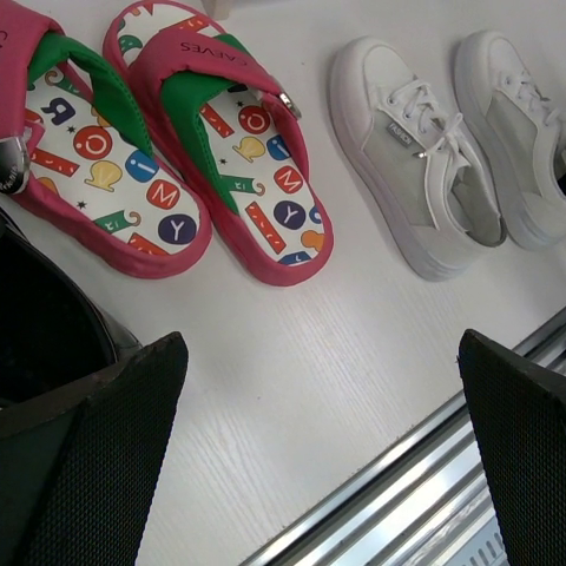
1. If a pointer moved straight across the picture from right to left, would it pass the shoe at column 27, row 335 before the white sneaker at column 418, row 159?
no
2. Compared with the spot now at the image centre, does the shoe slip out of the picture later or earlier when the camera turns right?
earlier
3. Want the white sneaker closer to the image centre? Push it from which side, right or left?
right
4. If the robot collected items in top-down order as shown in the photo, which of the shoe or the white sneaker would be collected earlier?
the white sneaker
